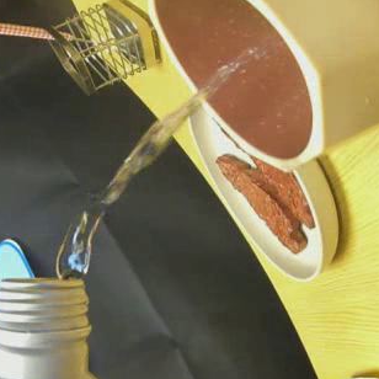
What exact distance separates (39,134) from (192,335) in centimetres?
48.8

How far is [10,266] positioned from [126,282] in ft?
0.685

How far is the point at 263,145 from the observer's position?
11.9cm

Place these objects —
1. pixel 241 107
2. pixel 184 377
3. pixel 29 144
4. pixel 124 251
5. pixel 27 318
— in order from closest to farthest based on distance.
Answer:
pixel 27 318
pixel 241 107
pixel 184 377
pixel 124 251
pixel 29 144

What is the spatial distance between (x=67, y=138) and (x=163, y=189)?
8.29 inches

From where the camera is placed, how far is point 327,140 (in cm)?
8.8

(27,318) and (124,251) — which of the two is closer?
(27,318)

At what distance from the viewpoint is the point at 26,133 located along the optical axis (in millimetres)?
727

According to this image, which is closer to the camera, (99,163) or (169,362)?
(169,362)

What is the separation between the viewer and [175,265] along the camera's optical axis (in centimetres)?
60.1

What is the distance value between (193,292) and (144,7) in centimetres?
43.9

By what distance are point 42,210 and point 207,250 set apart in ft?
0.947

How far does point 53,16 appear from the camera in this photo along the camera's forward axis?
0.870 meters

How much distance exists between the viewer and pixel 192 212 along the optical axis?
63.1 cm

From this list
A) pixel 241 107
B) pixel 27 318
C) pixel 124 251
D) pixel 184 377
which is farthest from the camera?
pixel 124 251

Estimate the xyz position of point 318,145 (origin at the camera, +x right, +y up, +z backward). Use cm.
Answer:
(3.0, 1.3, -9.0)

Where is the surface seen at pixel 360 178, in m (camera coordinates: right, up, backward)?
(0.107, 0.015, -0.238)

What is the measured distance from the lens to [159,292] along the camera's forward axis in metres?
0.587

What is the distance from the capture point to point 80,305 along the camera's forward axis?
0.326 feet

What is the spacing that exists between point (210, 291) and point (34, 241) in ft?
1.014

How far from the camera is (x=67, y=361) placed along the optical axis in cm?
9.1

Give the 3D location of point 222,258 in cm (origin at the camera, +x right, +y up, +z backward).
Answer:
(5.0, -11.3, -59.8)

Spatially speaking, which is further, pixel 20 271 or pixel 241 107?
pixel 20 271
